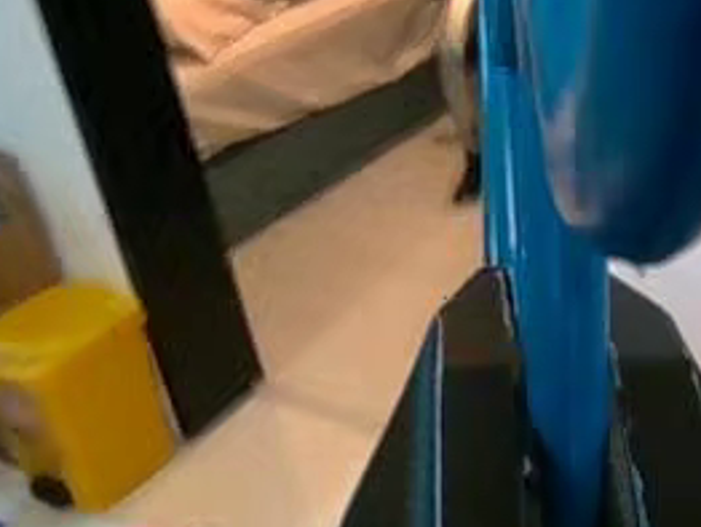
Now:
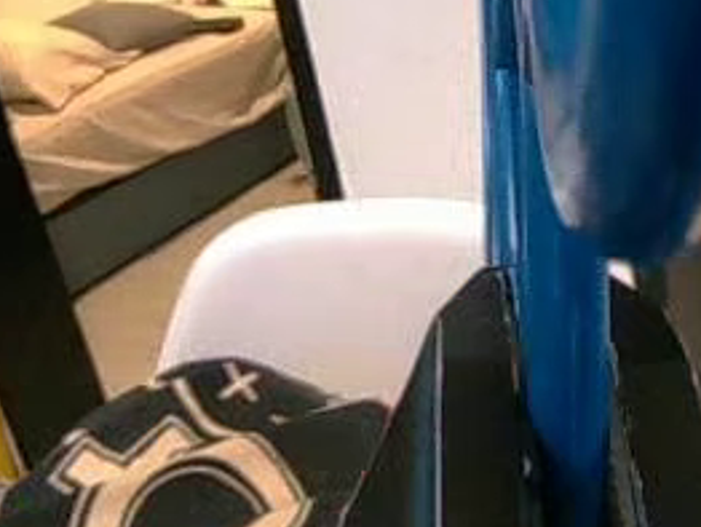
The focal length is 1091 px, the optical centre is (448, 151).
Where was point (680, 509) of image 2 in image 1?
on the gripper
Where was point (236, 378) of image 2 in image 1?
hidden
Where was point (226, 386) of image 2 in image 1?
hidden
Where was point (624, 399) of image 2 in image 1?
on the gripper
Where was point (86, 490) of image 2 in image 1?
out of view
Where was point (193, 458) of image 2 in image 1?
out of view
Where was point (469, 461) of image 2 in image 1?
on the gripper
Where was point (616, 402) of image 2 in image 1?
on the gripper
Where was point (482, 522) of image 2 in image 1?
on the gripper
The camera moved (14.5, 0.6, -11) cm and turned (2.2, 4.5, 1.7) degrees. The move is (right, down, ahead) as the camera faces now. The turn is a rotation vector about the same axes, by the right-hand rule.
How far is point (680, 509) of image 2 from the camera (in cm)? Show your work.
Match in image 1: it moves with the camera, so can't triangulate
Depth by eye ≈ 7.0 cm
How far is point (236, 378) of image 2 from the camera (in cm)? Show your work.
Match in image 1: hidden, so can't triangulate
Depth by eye ≈ 48.7 cm
